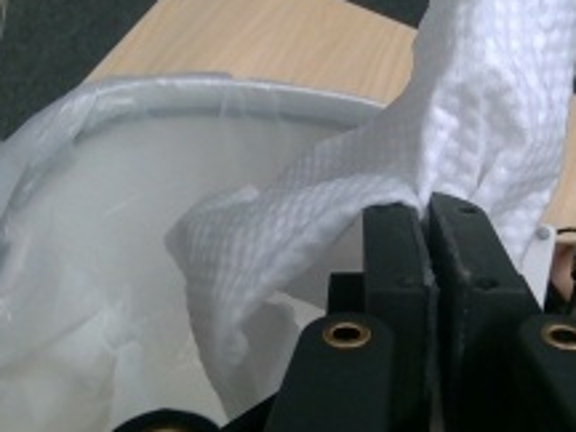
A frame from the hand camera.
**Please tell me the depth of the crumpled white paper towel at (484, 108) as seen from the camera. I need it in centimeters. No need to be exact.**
It's 12 centimeters away.

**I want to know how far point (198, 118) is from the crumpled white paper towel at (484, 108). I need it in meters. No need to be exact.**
I get 0.17 meters.

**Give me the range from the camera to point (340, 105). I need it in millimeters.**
Roughly 260 millimeters.

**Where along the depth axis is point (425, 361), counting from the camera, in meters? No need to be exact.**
The depth is 0.08 meters.

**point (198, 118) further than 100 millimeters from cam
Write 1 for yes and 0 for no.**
1

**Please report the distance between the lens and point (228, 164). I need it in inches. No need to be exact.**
Close to 11 inches.

